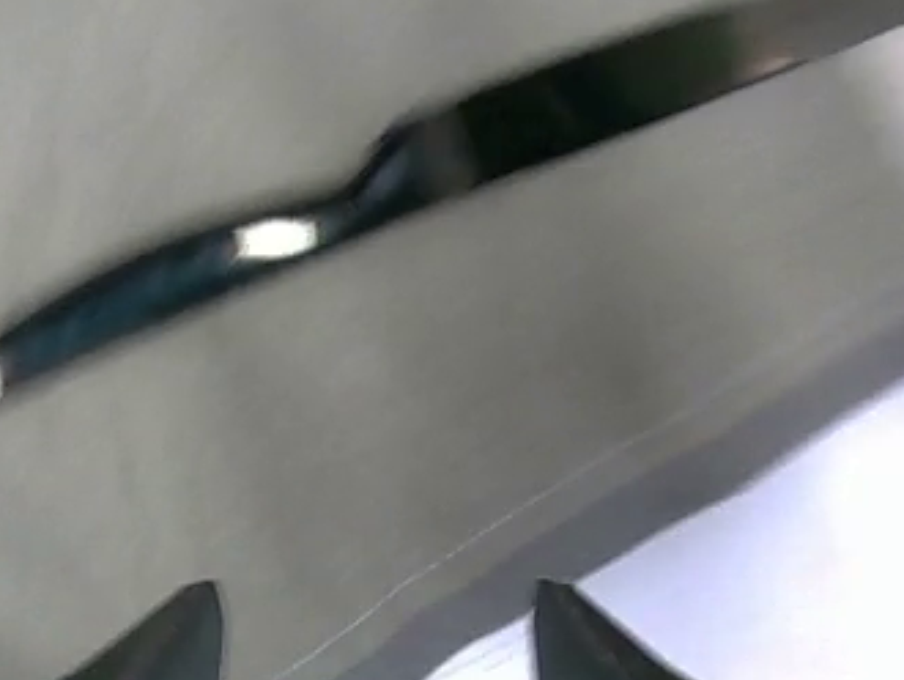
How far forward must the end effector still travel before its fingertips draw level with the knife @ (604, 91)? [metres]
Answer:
approximately 0.112 metres
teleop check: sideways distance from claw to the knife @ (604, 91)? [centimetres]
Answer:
right: 4.5 centimetres
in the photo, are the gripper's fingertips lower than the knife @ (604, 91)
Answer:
yes
